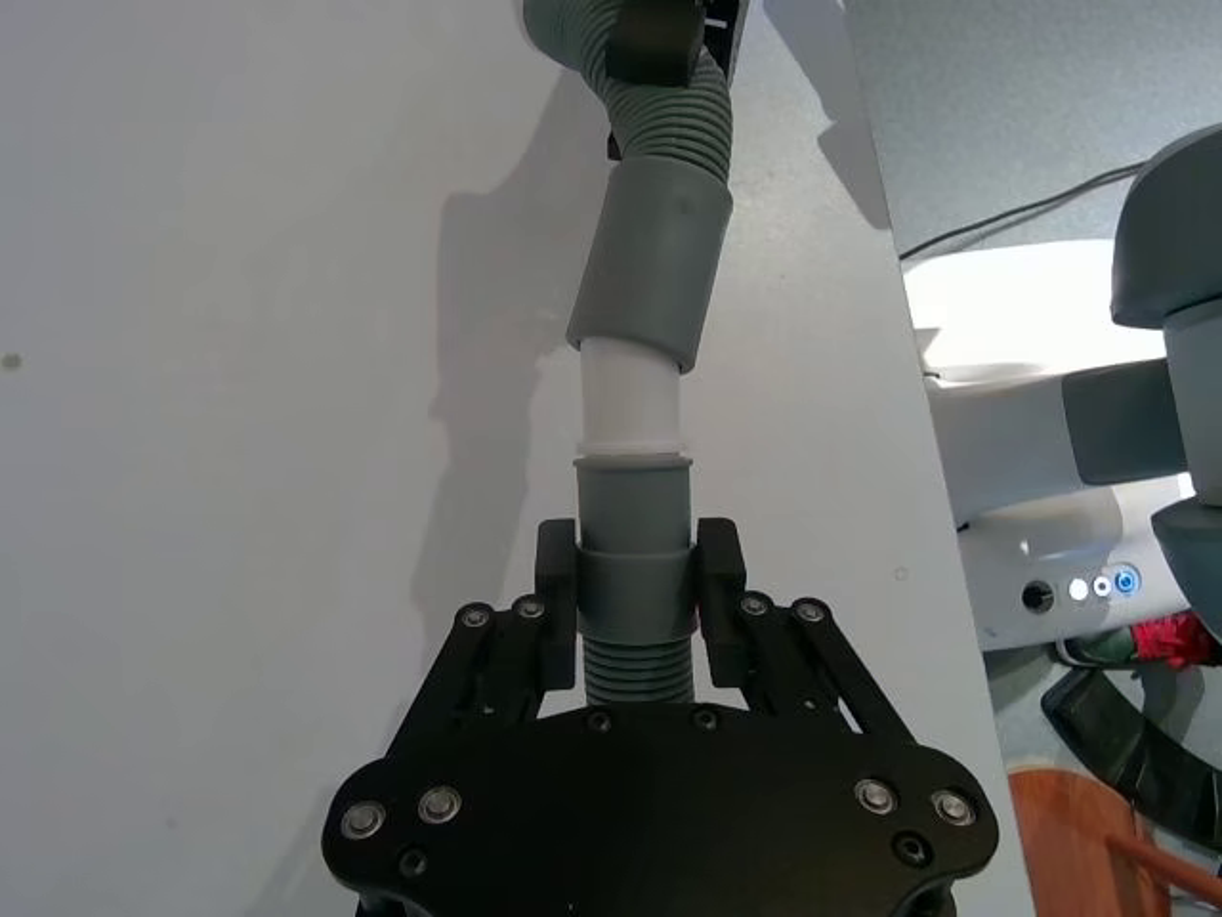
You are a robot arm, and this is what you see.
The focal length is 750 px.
The overall length of the wide grey socket cuff at pixel <652, 268> works out to 4.0 centimeters.
The true width of the wide grey socket cuff at pixel <652, 268> is 2.8 centimeters.
